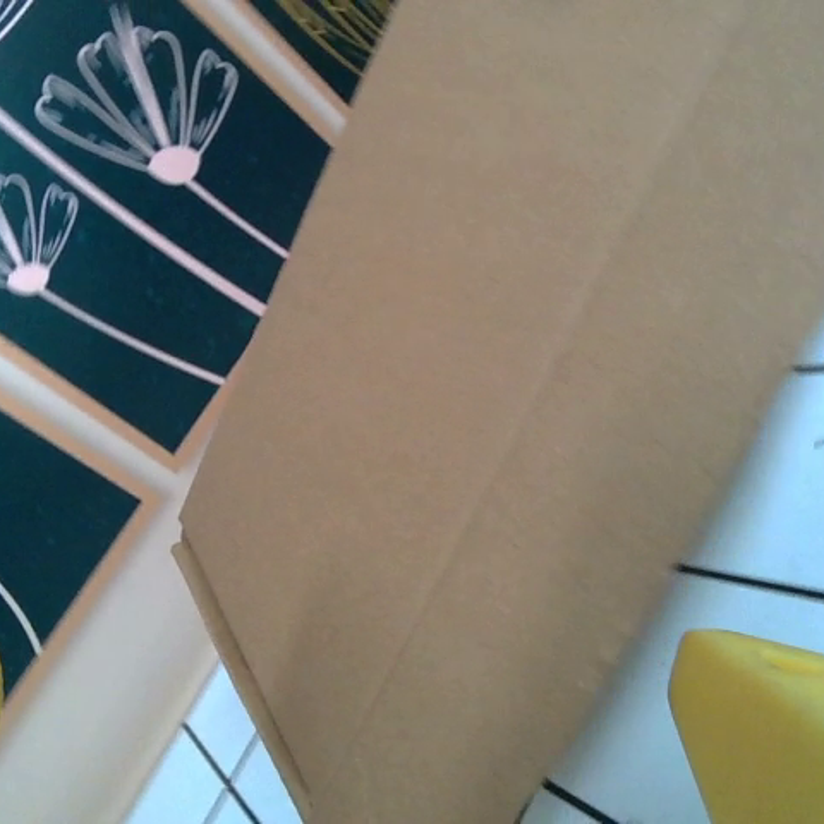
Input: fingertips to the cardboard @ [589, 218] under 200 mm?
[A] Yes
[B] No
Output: [A]
